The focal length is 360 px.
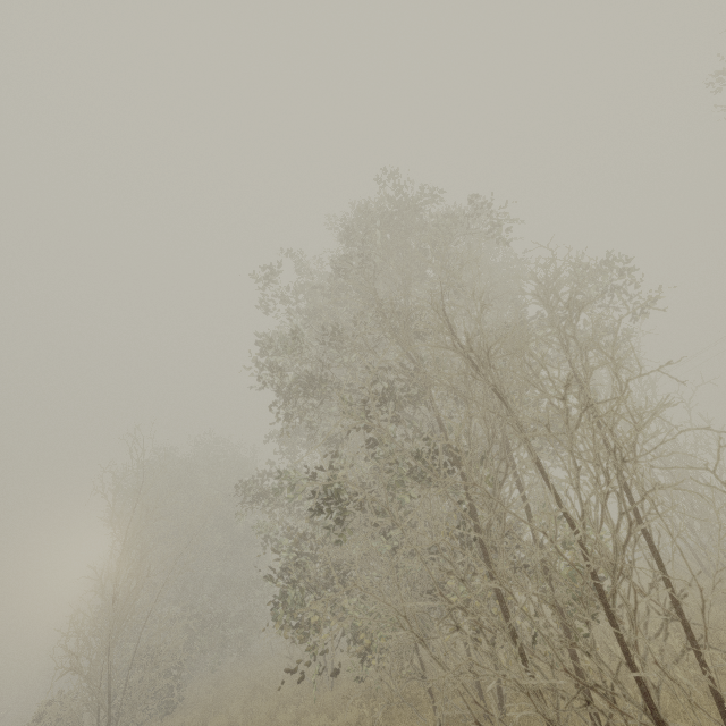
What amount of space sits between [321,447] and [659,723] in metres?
14.0

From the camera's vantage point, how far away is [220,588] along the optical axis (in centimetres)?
2436

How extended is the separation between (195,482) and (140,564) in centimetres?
1450

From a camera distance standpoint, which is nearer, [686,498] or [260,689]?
[686,498]

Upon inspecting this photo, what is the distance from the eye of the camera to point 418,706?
9.27 m

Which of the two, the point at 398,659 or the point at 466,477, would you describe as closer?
the point at 466,477

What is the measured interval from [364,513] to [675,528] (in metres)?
11.2

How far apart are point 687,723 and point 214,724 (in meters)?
14.3

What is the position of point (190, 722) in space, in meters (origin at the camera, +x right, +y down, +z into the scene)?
(-6.49, 13.46, 13.61)

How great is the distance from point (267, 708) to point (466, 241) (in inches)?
773

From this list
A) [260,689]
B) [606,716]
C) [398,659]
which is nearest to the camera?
[606,716]

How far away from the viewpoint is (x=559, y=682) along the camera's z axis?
151 inches

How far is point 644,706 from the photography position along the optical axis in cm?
374

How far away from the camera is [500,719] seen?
5352mm

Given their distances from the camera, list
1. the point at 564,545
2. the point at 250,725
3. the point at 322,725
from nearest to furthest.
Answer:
the point at 564,545 < the point at 322,725 < the point at 250,725

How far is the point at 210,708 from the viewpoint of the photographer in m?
15.7

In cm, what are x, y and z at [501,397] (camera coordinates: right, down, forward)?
(215, 54, 562)

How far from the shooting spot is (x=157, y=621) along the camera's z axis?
21.6m

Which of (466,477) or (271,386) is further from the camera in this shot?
(271,386)

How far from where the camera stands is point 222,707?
51.6ft
